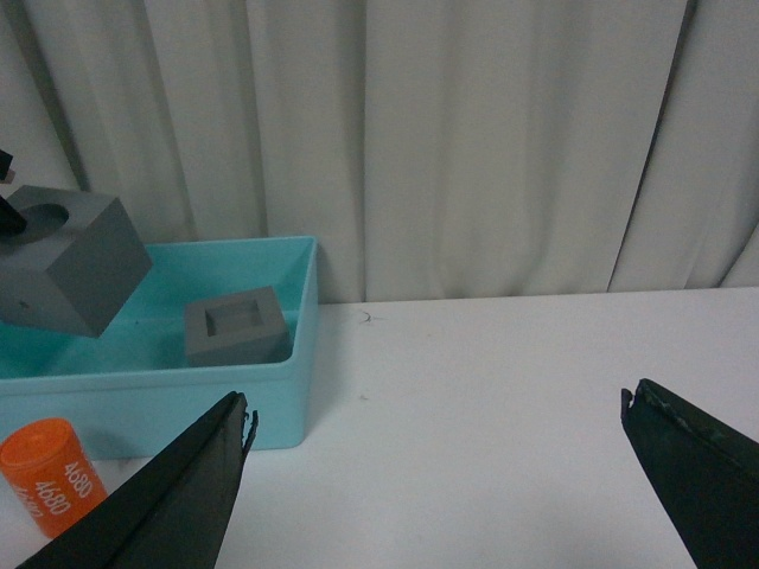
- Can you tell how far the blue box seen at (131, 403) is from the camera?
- 14.5 in
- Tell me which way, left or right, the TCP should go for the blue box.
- left
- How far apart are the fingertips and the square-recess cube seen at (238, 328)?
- 14.7 in
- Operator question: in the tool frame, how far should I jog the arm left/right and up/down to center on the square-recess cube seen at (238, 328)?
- 5.6 in to the left and 7.3 in down
